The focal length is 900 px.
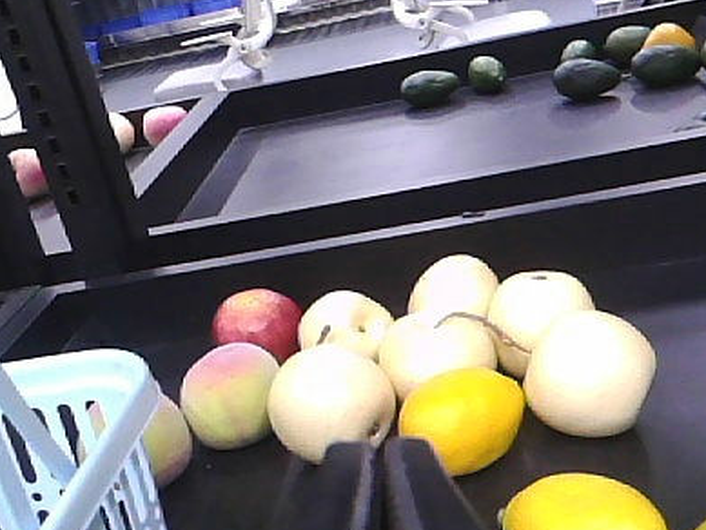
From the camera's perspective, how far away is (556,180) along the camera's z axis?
0.883 m

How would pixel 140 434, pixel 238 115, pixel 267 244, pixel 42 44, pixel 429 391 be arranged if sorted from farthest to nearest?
1. pixel 238 115
2. pixel 267 244
3. pixel 42 44
4. pixel 429 391
5. pixel 140 434

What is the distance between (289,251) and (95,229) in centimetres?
19.3

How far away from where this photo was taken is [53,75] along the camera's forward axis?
2.665ft

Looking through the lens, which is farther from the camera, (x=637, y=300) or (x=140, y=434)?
(x=637, y=300)

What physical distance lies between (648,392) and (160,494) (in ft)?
1.109

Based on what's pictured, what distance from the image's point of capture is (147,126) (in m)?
1.574

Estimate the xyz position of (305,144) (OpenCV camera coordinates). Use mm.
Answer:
(-76, -191, 1430)

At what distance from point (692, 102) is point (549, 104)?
0.708 feet

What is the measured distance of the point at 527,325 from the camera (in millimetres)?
627

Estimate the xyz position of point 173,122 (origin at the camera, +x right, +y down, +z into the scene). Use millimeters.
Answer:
(-309, -244, 1557)

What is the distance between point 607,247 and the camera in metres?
0.793

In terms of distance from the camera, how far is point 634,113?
1.224 m

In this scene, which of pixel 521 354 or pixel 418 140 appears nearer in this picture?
pixel 521 354

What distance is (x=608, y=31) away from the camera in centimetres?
150.7

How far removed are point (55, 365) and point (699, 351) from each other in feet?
1.447

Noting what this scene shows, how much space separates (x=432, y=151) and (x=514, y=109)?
19.2cm

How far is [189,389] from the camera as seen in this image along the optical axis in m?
0.654

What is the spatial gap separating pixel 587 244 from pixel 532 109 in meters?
0.589

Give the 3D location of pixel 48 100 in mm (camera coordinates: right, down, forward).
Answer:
(-272, -146, 815)

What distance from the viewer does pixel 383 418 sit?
605mm

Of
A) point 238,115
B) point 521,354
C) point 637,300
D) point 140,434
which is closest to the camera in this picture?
point 140,434
